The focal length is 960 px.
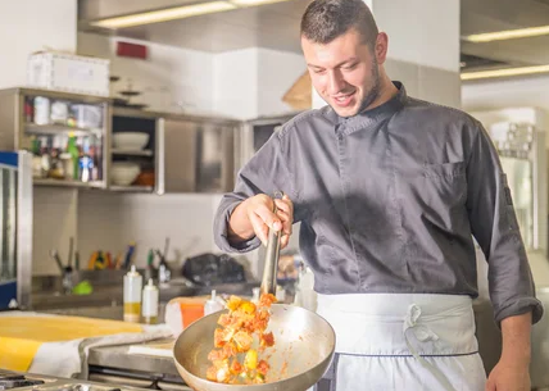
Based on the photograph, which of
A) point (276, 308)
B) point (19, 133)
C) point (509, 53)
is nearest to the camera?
point (276, 308)

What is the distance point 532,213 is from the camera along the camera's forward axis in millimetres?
7359

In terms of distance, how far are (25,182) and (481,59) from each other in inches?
186

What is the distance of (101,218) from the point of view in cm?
737

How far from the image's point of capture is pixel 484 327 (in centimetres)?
422

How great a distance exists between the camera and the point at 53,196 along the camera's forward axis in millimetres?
6561

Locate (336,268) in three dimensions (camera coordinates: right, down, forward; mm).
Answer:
(148, 174, 2288)

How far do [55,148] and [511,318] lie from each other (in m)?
4.62

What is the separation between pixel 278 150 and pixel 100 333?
1198 mm

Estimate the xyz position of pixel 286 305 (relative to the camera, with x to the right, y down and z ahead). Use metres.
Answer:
(0.03, 0.23, 2.05)

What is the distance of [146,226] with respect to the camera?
25.3 ft

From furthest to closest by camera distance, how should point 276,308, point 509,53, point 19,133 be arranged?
1. point 509,53
2. point 19,133
3. point 276,308

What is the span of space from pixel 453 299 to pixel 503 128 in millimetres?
5245

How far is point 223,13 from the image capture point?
6.67 meters

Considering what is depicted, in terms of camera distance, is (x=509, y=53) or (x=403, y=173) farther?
(x=509, y=53)

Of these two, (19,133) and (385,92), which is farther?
(19,133)

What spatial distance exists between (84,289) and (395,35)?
3167 millimetres

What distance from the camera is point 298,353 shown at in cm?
200

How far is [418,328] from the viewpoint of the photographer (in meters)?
2.17

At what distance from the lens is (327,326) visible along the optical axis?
76.1 inches

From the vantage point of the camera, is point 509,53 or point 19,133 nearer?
point 19,133

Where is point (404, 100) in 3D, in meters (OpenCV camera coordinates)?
(0.32, -0.23, 2.35)

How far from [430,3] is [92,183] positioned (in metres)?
2.96
